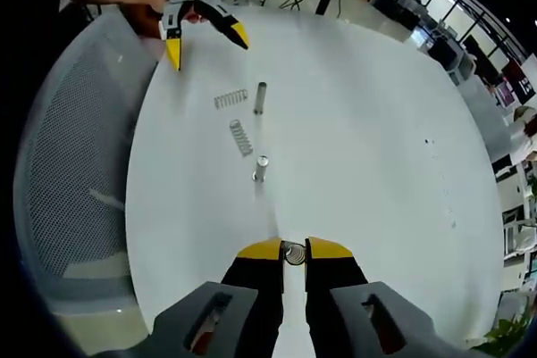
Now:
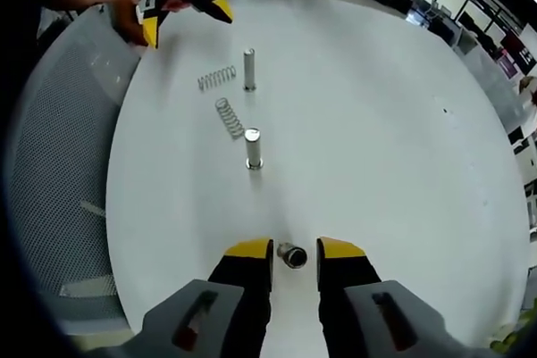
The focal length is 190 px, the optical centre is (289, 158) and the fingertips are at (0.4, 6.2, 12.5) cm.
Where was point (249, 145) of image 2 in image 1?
[259, 168]
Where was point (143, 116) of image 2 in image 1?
[162, 123]
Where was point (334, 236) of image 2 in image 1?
[322, 237]
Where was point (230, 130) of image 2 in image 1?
[241, 147]
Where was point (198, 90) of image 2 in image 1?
[214, 107]
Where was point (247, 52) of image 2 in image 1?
[260, 82]
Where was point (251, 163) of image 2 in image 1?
[257, 176]
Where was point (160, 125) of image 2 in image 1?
[178, 135]
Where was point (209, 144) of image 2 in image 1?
[222, 157]
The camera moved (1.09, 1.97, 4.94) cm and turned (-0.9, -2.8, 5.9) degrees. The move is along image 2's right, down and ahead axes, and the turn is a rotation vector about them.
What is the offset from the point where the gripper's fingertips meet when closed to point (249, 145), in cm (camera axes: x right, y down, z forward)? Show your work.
In image 1: (259, 168)
Lens distortion: small
Corrected for the turn = (259, 168) rotated by (0.9, 2.8, -5.9) degrees = (269, 167)
Shift in y = 167 − 145 = 22 px
Pixels from centre = 167 − 158 = 9 px
Depth = (focal length × move down − pixels from centre × move ahead) / shift = (190 × 1.97 − 9 × 4.94) / 22 = (374.3 − 44.46) / 22 = 329.84 / 22 = 15.0 cm
Right of the camera = (x − centre x) × depth / focal length = (249 − 289) × 15.0 / 190 = -3.2 cm
Down from the camera = (y − centre y) × depth / focal length = (145 − 158) × 15.0 / 190 = -1.0 cm
Offset = (right, down, depth) − fingertips = (-3.2, -1.0, 15.0) − (0.4, 6.2, 12.5) = (-3.6, -7.2, 2.5) cm
Between the fingers? no
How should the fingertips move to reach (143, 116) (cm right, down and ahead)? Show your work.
In image 1: (162, 123)
Lens distortion: too large to triangulate
Depth by eye ≈ 19.4 cm
Right of the camera ≈ -19.5 cm
Down from the camera ≈ -5.6 cm
Offset = (right, down, depth) − fingertips = (-19.5, -5.6, 19.4) − (0.4, 6.2, 12.5) = (-19.9, -11.8, 6.9) cm
Between the fingers? no
